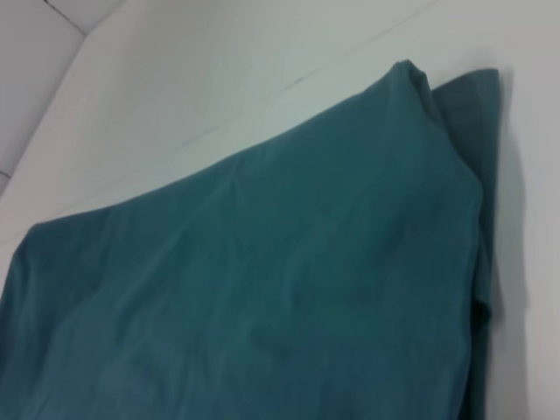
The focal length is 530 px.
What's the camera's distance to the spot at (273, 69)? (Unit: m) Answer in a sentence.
It's roughly 0.544m from the lens.
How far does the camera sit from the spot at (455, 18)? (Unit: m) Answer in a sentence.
The camera is 0.389m from the spot at (455, 18).
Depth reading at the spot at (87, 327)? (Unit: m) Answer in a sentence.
I'd estimate 0.431m.
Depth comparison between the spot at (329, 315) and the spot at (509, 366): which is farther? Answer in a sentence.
That would be the spot at (329, 315).
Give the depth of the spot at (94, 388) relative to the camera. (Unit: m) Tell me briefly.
Estimated at 0.385m.
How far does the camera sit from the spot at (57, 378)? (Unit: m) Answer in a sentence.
The depth is 0.423m.
